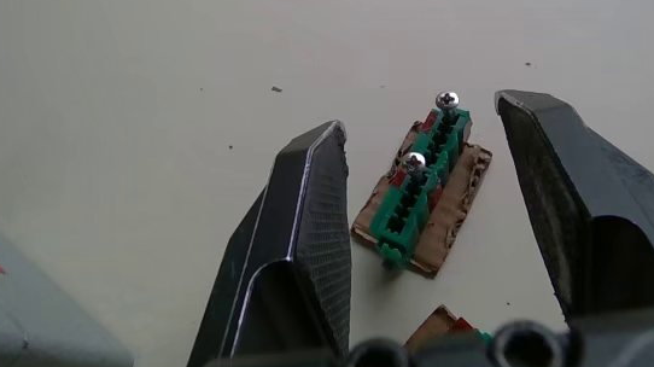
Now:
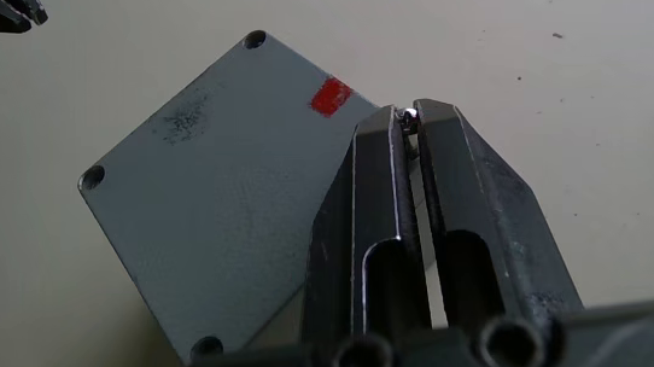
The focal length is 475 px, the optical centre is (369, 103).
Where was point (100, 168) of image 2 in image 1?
out of view
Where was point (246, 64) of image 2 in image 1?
moved
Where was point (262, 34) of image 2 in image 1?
moved
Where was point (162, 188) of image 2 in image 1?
out of view
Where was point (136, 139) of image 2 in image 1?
out of view
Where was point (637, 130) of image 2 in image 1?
hidden
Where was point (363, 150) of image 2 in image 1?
on the gripper
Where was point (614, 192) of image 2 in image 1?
hidden
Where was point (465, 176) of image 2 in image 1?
on the gripper
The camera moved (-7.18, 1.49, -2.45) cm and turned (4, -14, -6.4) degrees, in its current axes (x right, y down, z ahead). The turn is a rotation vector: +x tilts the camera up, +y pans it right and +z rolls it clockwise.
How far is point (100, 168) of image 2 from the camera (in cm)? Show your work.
Match in image 1: out of view, so can't triangulate
Depth by eye ≈ 13.0 cm
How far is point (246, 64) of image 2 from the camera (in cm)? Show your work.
Match in image 1: it moved, so can't triangulate
Depth by eye ≈ 14.0 cm
